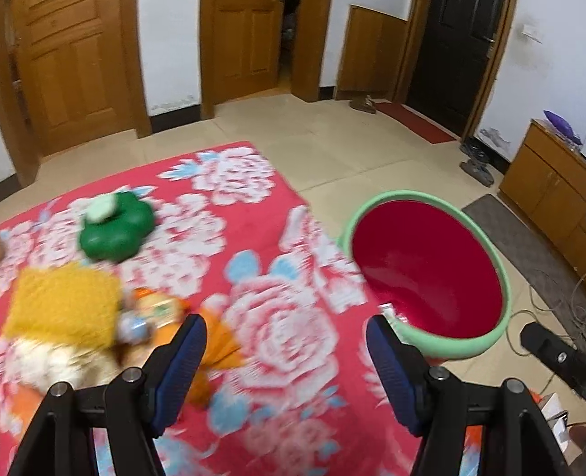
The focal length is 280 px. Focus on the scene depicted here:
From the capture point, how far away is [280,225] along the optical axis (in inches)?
11.72

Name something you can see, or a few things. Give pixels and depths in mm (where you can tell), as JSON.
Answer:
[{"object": "dark door", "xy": [461, 32]}, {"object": "wooden cabinet", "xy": [565, 191]}, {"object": "grey mat", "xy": [529, 245], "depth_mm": 1163}]

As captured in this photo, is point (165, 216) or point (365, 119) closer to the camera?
point (165, 216)

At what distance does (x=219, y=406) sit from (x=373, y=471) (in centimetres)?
12.3

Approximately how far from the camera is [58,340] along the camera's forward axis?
0.12 metres

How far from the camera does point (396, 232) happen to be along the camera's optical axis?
41.2 cm

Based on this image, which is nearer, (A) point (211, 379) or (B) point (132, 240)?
(A) point (211, 379)

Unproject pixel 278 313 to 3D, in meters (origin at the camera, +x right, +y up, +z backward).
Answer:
(-0.012, -0.063, -0.228)

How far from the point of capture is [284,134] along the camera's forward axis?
5.349 ft

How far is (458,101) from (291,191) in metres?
2.48

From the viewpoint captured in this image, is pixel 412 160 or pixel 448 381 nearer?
pixel 448 381

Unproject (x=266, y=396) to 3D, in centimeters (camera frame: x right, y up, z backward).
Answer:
(-1.9, -11.5, -17.9)

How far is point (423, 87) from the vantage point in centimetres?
222.3

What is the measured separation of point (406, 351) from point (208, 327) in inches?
5.77

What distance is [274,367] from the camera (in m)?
0.20

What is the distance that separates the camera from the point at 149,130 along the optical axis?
1528 mm

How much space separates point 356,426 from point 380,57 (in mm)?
2695

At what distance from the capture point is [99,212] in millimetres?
236
